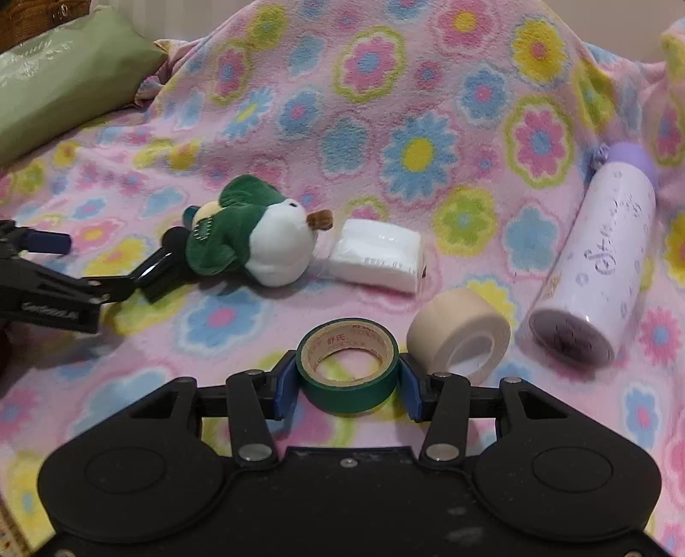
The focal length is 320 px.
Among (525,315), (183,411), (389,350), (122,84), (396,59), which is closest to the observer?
(183,411)

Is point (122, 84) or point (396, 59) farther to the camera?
point (122, 84)

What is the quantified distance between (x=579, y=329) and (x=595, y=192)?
0.110 meters

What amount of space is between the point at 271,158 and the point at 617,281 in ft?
0.986

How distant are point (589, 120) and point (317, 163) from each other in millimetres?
256

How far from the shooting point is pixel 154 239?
24.2cm

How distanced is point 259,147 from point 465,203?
0.657 ft

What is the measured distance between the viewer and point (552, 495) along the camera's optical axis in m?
0.038

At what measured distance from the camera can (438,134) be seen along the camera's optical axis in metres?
0.234

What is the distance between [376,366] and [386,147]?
0.619 ft

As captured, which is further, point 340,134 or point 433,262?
point 340,134

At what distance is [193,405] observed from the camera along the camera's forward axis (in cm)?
7.6

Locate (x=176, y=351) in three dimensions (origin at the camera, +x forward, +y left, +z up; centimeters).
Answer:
(16.0, 9.9, -3.8)

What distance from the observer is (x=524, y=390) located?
8.0 centimetres

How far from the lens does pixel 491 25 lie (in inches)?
7.42

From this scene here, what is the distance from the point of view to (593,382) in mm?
151

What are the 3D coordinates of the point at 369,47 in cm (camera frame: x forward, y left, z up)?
(23.5, -1.7, 21.6)

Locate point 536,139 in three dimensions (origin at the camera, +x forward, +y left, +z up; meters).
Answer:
(0.211, -0.151, 0.118)

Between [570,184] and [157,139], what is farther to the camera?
[157,139]

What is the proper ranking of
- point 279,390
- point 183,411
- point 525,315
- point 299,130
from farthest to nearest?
point 299,130 > point 525,315 > point 279,390 > point 183,411

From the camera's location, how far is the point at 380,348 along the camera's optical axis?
146 mm

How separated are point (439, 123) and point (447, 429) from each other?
9.43 inches

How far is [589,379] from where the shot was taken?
15.3 cm
